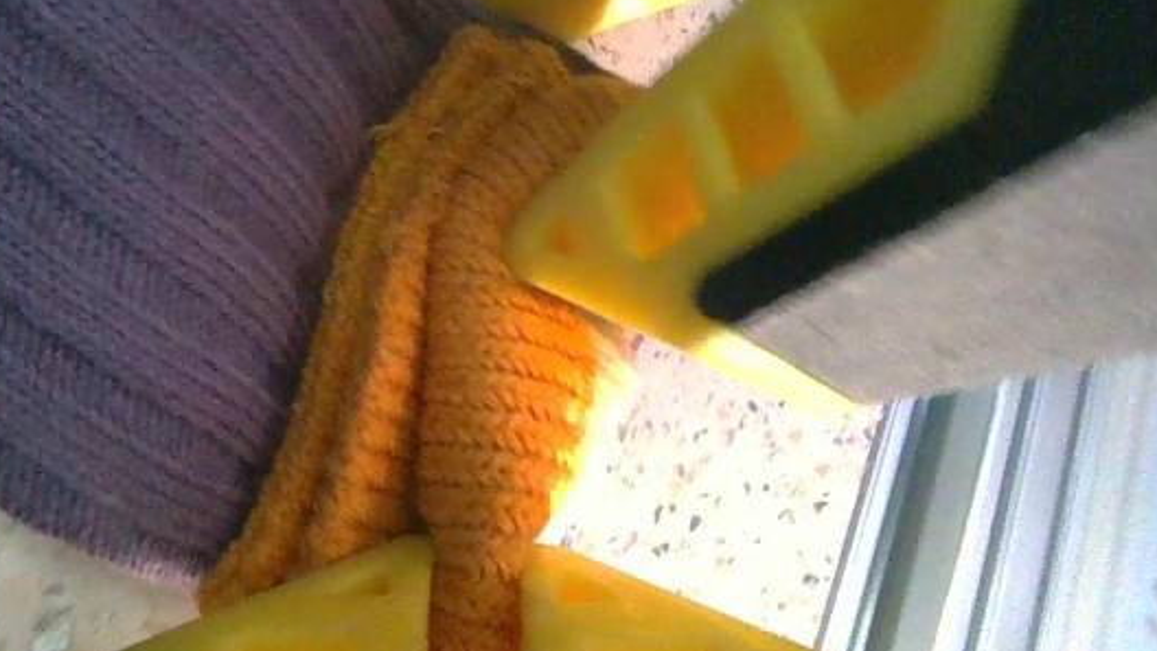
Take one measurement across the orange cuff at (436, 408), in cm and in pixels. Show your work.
True size ~ 3.2 cm
Edges: (304, 373), (581, 447)
Size in the image = sqrt((581 - 304)**2 + (447 - 373)**2) = 287 px
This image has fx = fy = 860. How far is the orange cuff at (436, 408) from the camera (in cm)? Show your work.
Depth = focal length * true size / size in the image = 860 * 3.2 / 287 = 9.6 cm
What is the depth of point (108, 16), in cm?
8.5
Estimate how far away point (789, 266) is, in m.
0.062
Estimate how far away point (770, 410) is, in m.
0.154
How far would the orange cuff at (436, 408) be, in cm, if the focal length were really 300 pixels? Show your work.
Depth = focal length * true size / size in the image = 300 * 3.2 / 287 = 3.3 cm
